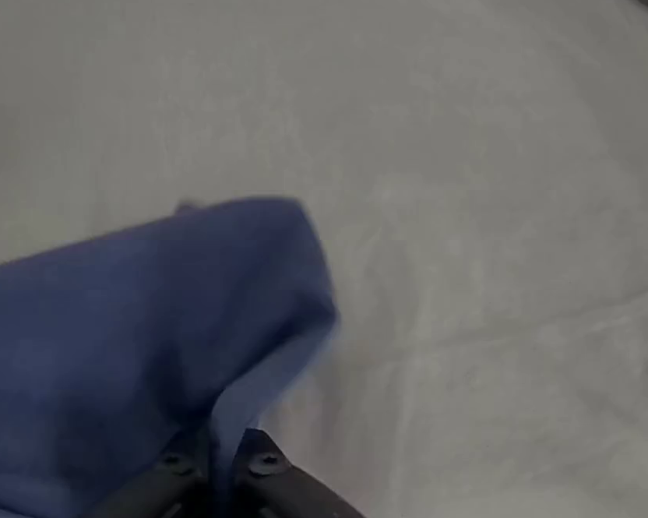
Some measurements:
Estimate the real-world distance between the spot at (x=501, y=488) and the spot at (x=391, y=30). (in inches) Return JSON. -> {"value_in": 10.7}
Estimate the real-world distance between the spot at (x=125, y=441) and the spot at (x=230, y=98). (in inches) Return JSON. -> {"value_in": 6.4}
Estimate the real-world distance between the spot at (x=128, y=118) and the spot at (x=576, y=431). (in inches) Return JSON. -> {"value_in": 9.4}
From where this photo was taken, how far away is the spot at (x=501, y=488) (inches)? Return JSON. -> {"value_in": 5.4}
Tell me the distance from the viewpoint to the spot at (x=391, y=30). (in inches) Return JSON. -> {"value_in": 10.9}
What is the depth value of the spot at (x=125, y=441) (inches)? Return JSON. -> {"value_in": 4.5}
